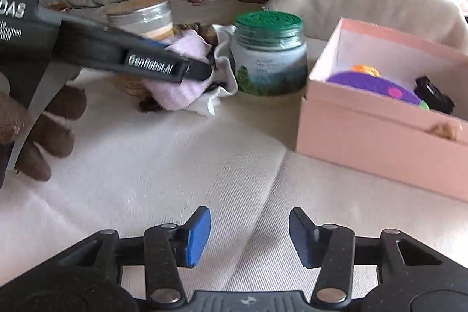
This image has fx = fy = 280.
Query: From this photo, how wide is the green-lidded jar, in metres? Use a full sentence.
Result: The green-lidded jar is approximately 0.070 metres in width.
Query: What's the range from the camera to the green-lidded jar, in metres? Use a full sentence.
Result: The green-lidded jar has a depth from the camera of 0.241 metres.
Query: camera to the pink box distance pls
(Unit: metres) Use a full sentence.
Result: The estimated depth of the pink box from the camera is 0.190 metres.
